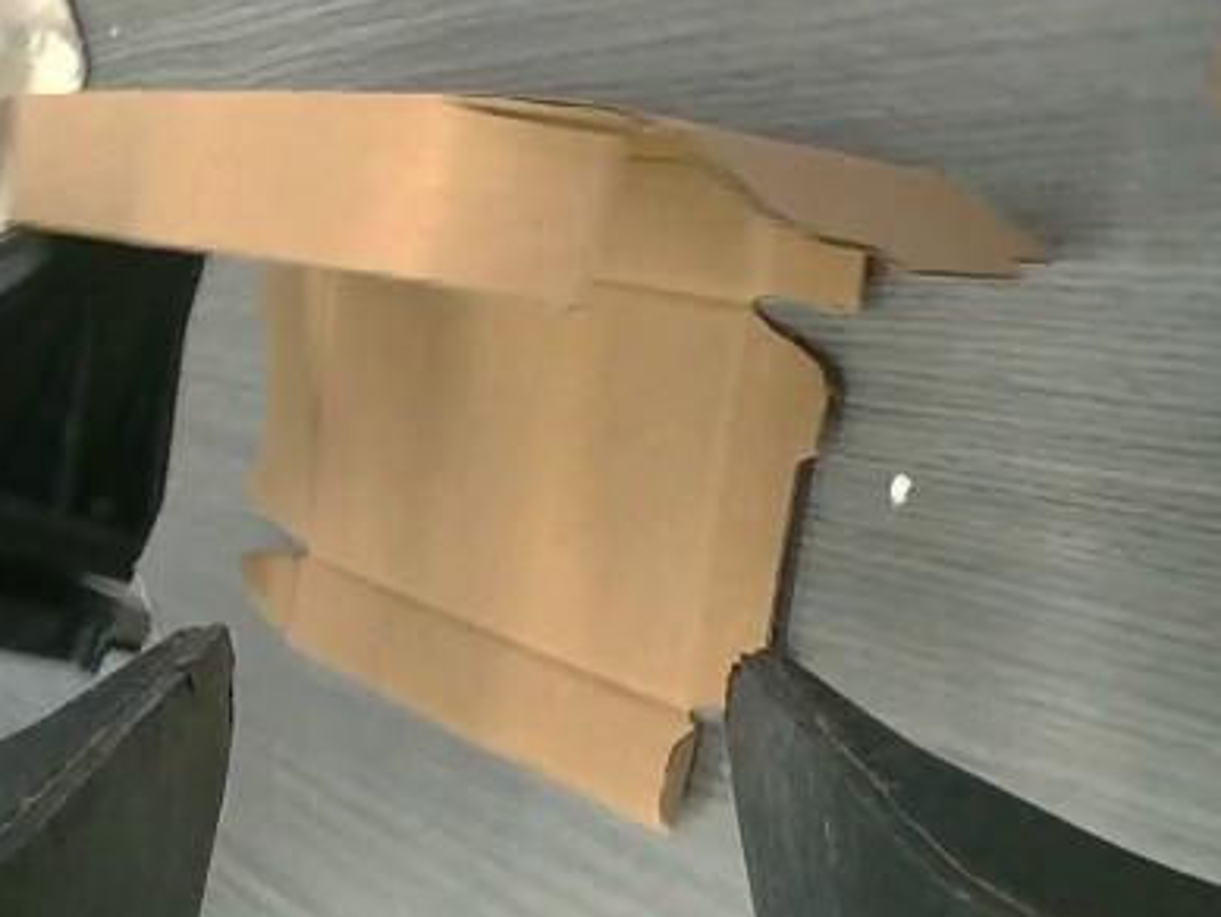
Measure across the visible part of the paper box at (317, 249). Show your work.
Real span ≈ 16.1 cm
Edge pixels: (38, 98), (786, 503)
Span in the image = sqrt((786 - 38)^2 + (503 - 98)^2) = 851 px
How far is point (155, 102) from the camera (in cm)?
21.0
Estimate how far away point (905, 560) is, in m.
0.210
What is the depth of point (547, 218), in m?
0.166
